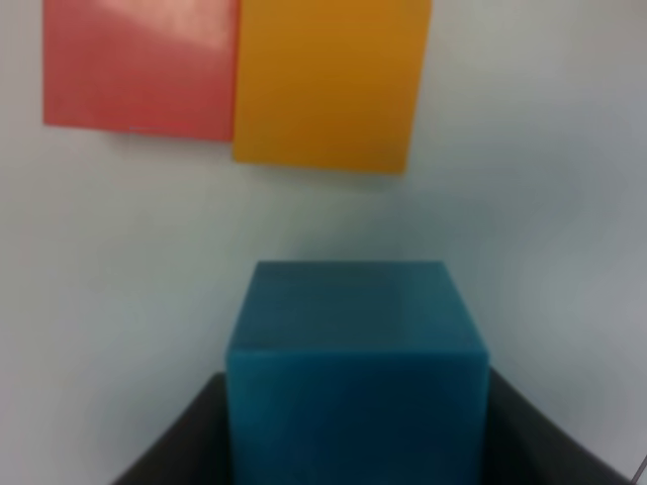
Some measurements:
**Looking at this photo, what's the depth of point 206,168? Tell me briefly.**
Along the camera's viewing axis, point 206,168 is 17.9 cm out.

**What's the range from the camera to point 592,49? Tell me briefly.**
From the viewpoint of this photo, point 592,49 is 18.2 cm away.

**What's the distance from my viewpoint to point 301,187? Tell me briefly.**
From where the picture was taken, point 301,187 is about 18.4 cm away.

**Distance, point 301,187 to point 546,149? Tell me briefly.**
The straight-line distance between point 301,187 and point 546,149 is 7.6 cm.

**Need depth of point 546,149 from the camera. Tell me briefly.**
In this image, the depth of point 546,149 is roughly 18.9 cm.

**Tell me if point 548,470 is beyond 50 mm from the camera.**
yes

